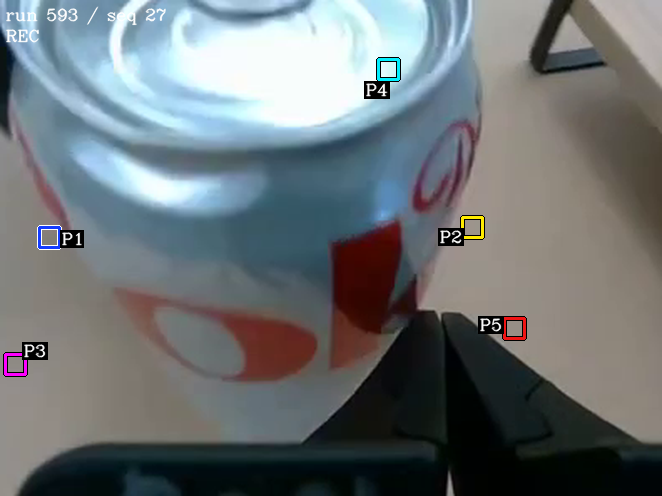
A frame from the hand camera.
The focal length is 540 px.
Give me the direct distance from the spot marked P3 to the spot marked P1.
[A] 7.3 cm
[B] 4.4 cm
B
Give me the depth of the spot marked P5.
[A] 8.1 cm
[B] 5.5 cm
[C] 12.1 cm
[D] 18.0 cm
D
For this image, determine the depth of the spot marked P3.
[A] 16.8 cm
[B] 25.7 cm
A
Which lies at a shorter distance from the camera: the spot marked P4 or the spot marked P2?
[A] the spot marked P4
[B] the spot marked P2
A
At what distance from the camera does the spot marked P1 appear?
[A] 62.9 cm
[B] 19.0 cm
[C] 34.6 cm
B
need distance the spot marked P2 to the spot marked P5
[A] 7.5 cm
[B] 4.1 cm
B
